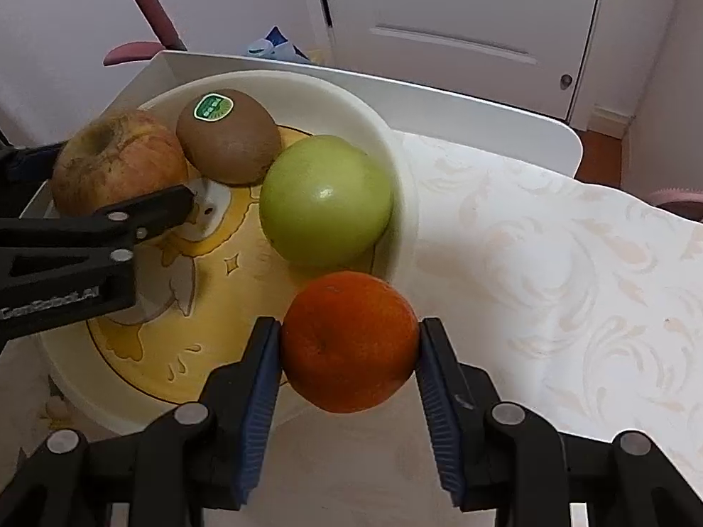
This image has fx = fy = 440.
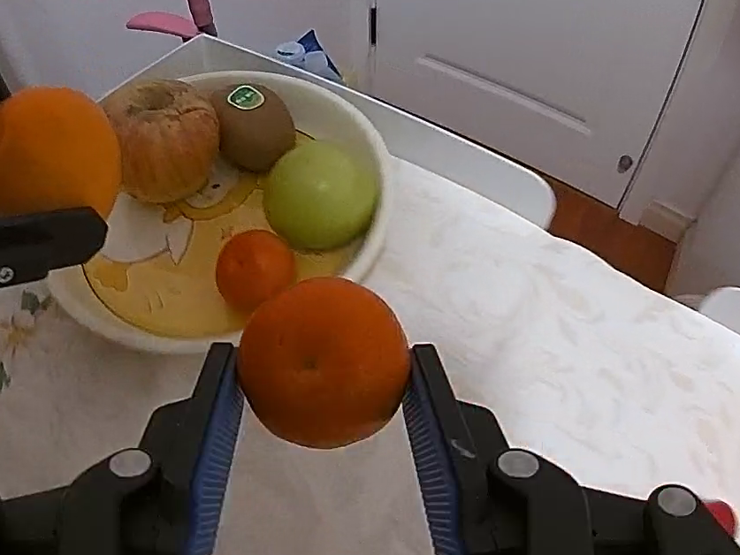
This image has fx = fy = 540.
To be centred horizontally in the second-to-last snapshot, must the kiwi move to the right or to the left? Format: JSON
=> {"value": "right"}
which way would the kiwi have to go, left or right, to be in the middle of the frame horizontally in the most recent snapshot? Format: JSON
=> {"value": "right"}
